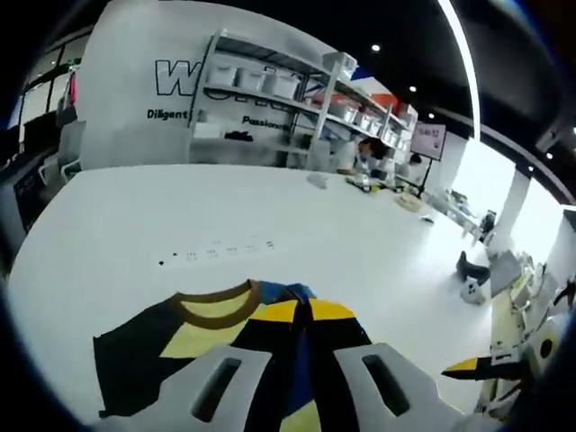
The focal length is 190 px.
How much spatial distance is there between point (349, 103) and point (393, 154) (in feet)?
5.755

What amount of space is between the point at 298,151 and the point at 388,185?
119.5 cm

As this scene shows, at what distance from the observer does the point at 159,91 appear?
1.456 m

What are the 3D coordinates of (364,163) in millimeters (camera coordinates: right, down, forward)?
(705, -515, 1727)

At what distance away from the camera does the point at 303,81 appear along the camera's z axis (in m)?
2.366

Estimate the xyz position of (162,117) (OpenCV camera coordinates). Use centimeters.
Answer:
(-154.8, -117.1, 165.1)

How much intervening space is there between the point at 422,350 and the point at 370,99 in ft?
10.648

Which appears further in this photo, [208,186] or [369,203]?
[369,203]

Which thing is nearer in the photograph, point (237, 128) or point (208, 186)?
point (208, 186)

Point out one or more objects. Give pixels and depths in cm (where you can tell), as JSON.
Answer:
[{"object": "grey shoulder", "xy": [135, 359]}, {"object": "collar", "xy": [216, 301], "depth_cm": 24.4}, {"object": "table", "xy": [270, 208], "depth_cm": 56.3}]

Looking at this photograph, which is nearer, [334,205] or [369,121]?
[334,205]

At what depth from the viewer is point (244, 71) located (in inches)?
58.48

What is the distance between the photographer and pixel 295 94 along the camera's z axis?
2.462 m

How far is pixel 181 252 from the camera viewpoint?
1.013 feet

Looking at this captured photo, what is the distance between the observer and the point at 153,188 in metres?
0.478

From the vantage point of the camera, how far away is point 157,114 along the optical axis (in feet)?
5.216

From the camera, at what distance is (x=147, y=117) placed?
1520mm

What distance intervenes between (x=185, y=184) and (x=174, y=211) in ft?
0.600
